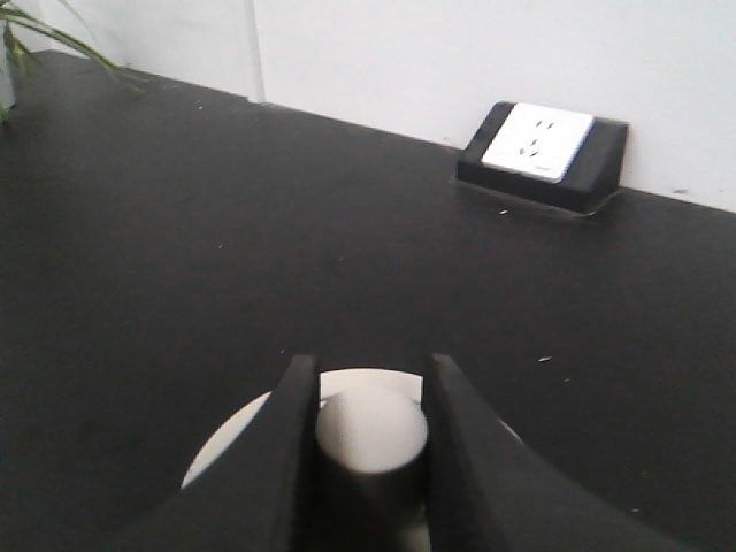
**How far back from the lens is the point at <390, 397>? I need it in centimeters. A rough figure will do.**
The camera is 12 centimeters from the point at <390, 397>.

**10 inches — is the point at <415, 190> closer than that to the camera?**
No

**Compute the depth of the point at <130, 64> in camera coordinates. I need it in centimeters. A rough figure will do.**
Approximately 114 centimeters.

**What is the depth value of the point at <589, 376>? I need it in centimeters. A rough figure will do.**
36 centimeters from the camera.

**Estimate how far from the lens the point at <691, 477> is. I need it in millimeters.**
Close to 289 millimeters.

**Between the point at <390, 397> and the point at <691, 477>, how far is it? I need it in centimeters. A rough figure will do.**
Around 25 centimeters, point to point.

